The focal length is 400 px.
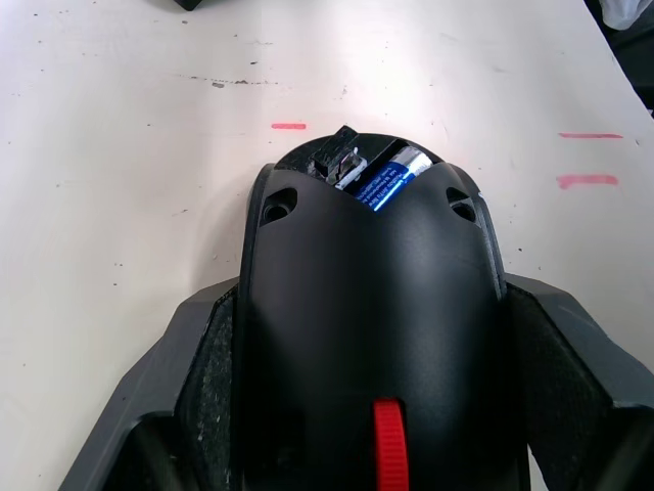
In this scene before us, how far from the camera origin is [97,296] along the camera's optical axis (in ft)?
0.357

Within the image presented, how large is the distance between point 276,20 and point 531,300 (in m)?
0.153

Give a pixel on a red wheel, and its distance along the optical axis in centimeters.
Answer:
(387,450), 6.5 centimeters

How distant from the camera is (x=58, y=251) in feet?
0.375

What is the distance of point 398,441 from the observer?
6.6 centimetres

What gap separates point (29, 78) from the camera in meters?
0.145

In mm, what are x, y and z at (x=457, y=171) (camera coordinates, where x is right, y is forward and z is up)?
(36, 111, 21)

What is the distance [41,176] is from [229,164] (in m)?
0.059

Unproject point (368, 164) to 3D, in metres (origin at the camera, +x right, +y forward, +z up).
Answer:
(0.010, 0.100, 0.020)

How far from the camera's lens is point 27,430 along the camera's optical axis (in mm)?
94

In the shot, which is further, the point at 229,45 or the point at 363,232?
the point at 229,45

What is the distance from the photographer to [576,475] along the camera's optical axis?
6.2 cm

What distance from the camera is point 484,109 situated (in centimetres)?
15.0

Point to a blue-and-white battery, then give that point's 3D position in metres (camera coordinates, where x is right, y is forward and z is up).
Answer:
(387, 181), at (0.015, 0.096, 0.015)

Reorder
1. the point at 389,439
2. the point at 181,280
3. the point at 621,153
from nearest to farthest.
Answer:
the point at 389,439 → the point at 181,280 → the point at 621,153

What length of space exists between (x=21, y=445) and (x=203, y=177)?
8.4 centimetres

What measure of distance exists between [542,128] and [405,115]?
0.169 ft

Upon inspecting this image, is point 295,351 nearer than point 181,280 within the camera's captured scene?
Yes

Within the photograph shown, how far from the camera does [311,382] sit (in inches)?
2.89
